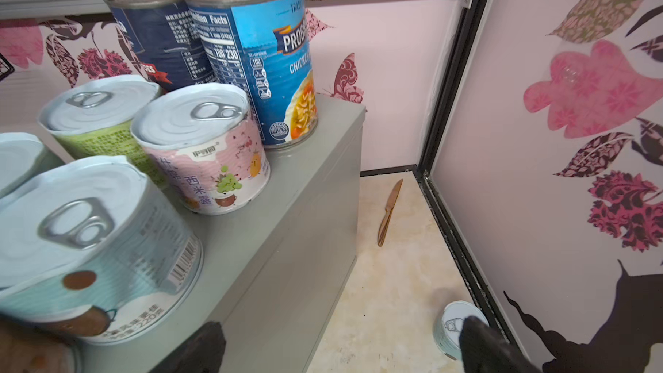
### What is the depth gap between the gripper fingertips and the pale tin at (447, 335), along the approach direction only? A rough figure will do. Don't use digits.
Nineteen centimetres

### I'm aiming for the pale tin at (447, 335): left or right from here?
Right

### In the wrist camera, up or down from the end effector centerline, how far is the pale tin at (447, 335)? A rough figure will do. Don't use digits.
Twenty-eight centimetres down

